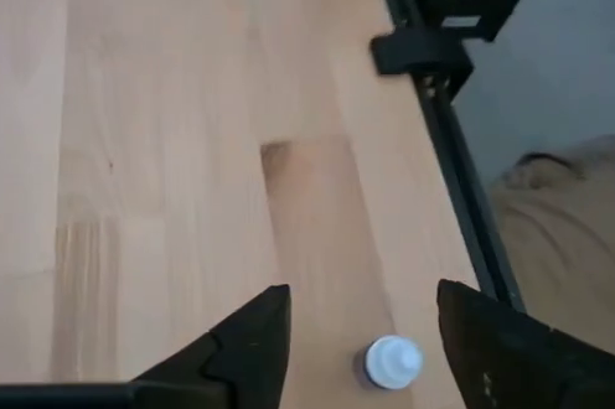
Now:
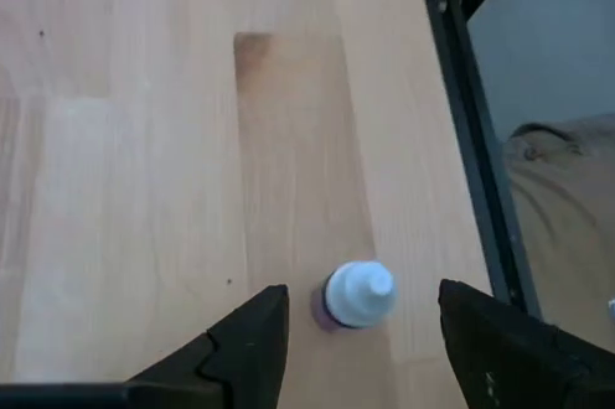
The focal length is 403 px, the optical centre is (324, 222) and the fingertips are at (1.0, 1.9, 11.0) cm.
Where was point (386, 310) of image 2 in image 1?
[409, 378]
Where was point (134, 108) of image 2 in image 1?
[186, 220]
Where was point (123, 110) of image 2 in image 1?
[177, 223]
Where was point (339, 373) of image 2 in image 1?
out of view
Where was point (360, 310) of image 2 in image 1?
[393, 376]
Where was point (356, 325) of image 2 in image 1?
[390, 387]
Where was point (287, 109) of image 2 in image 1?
[309, 204]
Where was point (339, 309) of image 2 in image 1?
[375, 374]
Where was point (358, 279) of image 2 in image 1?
[391, 355]
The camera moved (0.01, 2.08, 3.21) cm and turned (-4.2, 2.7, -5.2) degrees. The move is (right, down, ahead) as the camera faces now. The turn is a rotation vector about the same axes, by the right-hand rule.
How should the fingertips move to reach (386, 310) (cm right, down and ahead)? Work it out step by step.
Match in image 1: (409, 378)
Lens distortion: small
Corrected for the turn = (409, 378) rotated by (4.2, -2.7, 5.2) degrees = (375, 350)
Parallax in y = 350 - 310 = 40 px
Pixels from centre = 350 - 222 = 128 px
Depth = (focal length * move down - pixels from centre * move ahead) / parallax = (403 * 2.08 - 128 * 3.21) / 40 = (838.24 - 410.88) / 40 = 427.36 / 40 = 10.7 cm
Right of the camera = (x - centre x) * depth / focal length = (386 - 324) * 10.7 / 403 = 1.6 cm
Down from the camera = (y - centre y) * depth / focal length = (310 - 222) * 10.7 / 403 = 2.3 cm
Offset = (right, down, depth) - fingertips = (1.6, 2.3, 10.7) - (1.0, 1.9, 11.0) = (0.6, 0.4, -0.3) cm
Would closing now pinch that exact spot? yes
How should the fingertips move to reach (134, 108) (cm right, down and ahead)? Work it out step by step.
Match in image 1: (186, 220)
Lens distortion: small
Corrected for the turn = (186, 220) rotated by (4.2, -2.7, 5.2) degrees = (166, 176)
Parallax in y = 176 - 108 = 68 px
Pixels from centre = 176 - 222 = -46 px
Depth = (focal length * move down - pixels from centre * move ahead) / parallax = (403 * 2.08 - (-46) * 3.21) / 68 = (838.24 - (-147.66)) / 68 = 985.9 / 68 = 14.5 cm
Right of the camera = (x - centre x) * depth / focal length = (134 - 324) * 14.5 / 403 = -6.8 cm
Down from the camera = (y - centre y) * depth / focal length = (108 - 222) * 14.5 / 403 = -4.1 cm
Offset = (right, down, depth) - fingertips = (-6.8, -4.1, 14.5) - (1.0, 1.9, 11.0) = (-7.8, -6.0, 3.5) cm
Would closing now pinch that exact spot? no
